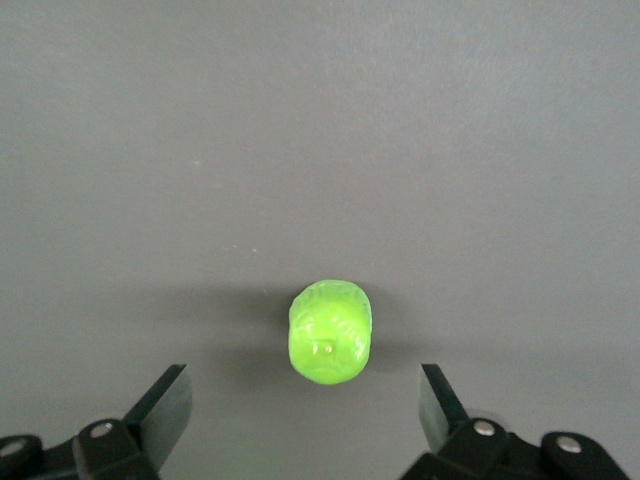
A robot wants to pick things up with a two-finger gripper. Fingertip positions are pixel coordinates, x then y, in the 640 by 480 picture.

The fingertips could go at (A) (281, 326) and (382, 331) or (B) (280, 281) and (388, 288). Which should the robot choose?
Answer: A

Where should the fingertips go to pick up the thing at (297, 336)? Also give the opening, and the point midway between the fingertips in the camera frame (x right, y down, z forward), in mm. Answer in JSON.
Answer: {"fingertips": [[278, 327], [385, 332]], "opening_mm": 80, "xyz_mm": [7, 67, 291]}

